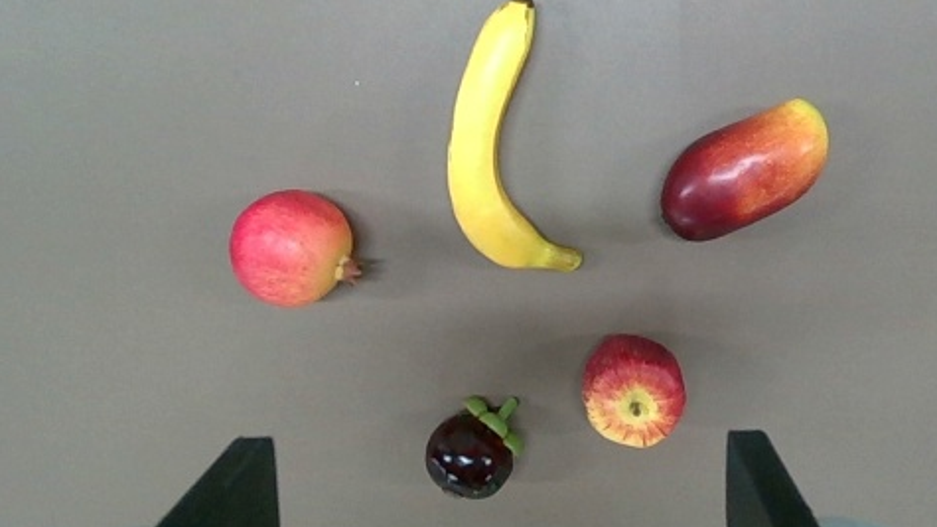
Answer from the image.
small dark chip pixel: not in view
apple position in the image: (632,387)
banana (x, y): (492,145)
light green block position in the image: not visible
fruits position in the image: (470,456)
